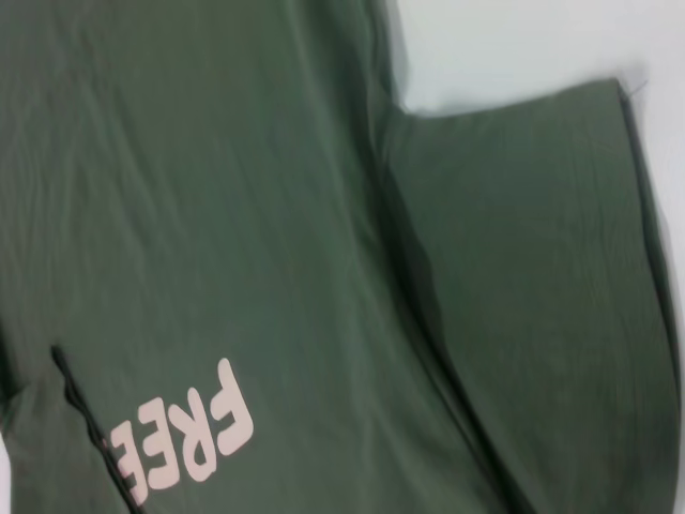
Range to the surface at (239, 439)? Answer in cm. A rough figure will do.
35 centimeters

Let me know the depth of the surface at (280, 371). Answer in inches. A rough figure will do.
13 inches

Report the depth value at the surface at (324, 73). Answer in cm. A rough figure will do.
30 centimeters

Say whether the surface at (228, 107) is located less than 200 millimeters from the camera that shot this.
no

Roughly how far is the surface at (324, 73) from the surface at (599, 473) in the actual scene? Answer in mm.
204 millimeters

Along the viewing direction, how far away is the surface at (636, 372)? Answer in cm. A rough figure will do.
21 centimeters

